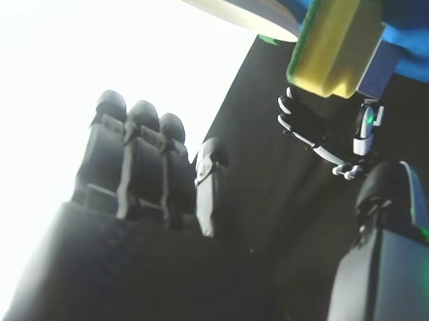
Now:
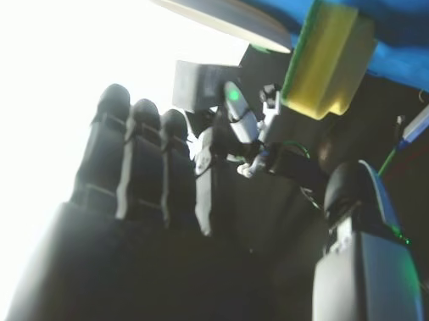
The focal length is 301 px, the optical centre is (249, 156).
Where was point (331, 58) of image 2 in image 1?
[338, 33]
